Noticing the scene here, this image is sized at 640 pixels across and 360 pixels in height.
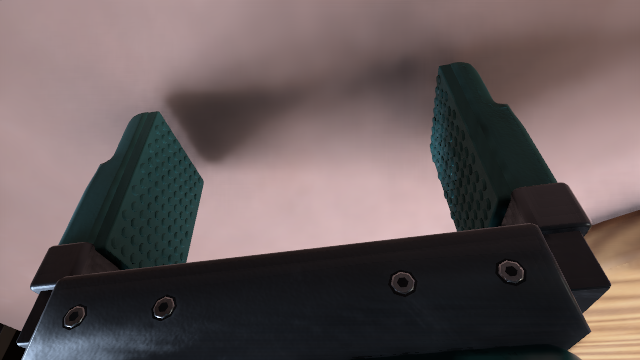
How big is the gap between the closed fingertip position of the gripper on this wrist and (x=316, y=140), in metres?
0.015

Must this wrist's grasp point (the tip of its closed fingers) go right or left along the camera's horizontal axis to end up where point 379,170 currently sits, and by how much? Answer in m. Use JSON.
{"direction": "right", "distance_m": 0.032}

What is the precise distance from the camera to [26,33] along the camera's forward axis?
0.107 m

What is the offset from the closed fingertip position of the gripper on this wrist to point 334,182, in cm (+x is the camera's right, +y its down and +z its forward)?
(1.2, 1.9, 3.4)

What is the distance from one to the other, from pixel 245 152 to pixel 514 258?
0.110 metres

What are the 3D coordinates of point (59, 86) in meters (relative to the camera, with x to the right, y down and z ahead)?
(-0.087, -0.031, 0.121)

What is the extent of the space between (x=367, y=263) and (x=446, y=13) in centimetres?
8.2

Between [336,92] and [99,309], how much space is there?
3.67 inches

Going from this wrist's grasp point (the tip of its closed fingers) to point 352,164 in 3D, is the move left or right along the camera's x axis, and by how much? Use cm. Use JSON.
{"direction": "right", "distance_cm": 1.9}

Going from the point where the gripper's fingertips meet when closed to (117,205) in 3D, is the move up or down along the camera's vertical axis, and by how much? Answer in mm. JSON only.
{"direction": "down", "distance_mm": 24}

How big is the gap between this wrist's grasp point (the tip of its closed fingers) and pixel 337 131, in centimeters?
1.6

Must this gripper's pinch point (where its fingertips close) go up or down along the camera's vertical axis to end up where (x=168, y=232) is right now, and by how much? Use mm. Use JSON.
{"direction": "down", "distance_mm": 34}

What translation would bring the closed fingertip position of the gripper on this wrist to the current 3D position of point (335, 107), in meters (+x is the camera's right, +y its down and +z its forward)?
(0.011, -0.009, 0.002)

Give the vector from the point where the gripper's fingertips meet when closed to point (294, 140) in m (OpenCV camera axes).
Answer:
(-0.005, 0.002, 0.014)

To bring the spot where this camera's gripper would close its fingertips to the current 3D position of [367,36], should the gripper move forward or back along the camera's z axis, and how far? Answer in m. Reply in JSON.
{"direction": "back", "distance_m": 0.019}

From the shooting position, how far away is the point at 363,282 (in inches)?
2.49

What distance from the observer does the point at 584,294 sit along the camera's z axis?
0.065 m

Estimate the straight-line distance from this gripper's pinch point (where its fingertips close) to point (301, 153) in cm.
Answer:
2.1

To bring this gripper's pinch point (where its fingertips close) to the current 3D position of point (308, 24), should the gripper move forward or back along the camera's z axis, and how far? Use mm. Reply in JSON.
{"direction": "back", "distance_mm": 22}

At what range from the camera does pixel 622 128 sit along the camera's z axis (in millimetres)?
145
